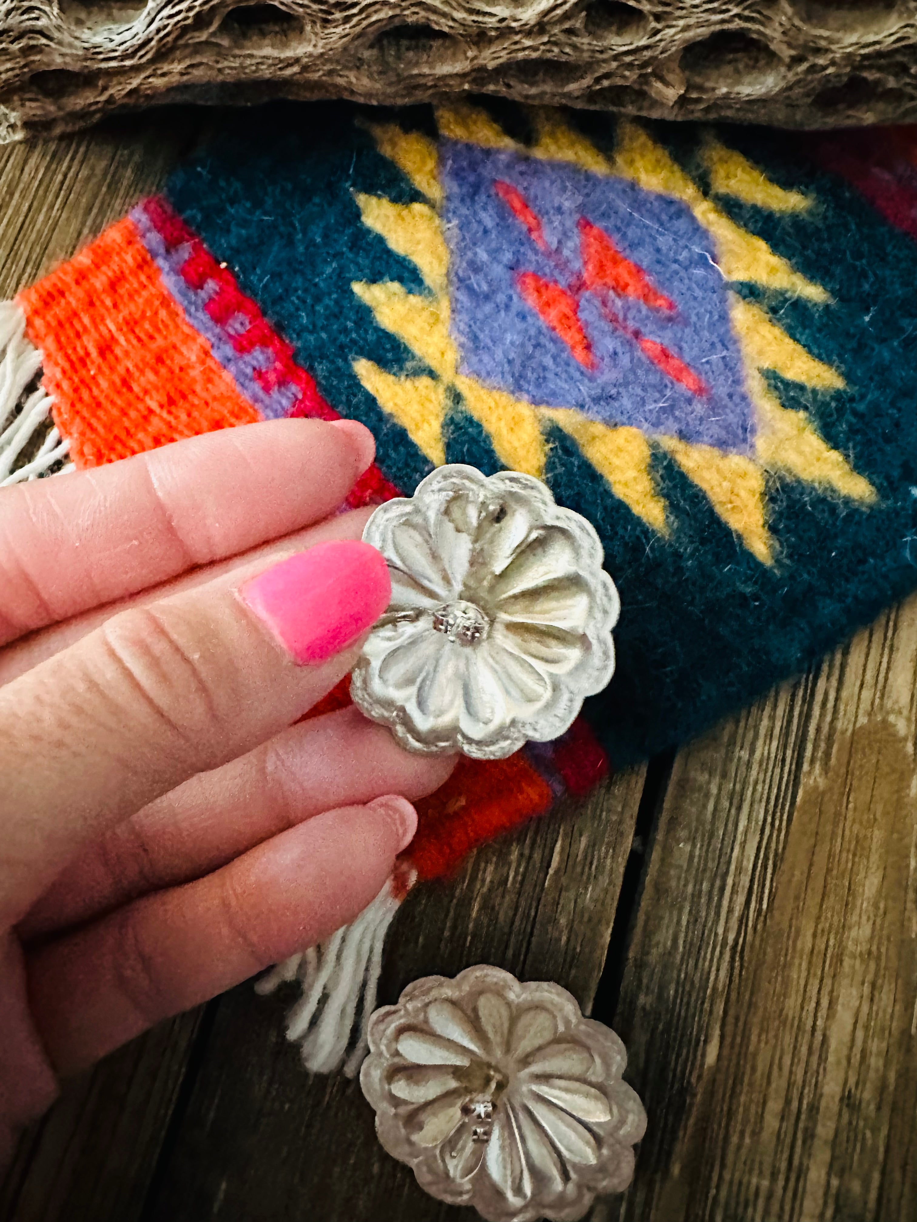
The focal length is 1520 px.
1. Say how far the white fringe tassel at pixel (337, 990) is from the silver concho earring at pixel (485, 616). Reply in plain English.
About 4.7 cm, straight-line.
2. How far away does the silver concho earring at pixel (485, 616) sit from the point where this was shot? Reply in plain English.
Around 18.1 cm.
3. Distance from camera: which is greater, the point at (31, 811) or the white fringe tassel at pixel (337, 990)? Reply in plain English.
The white fringe tassel at pixel (337, 990).
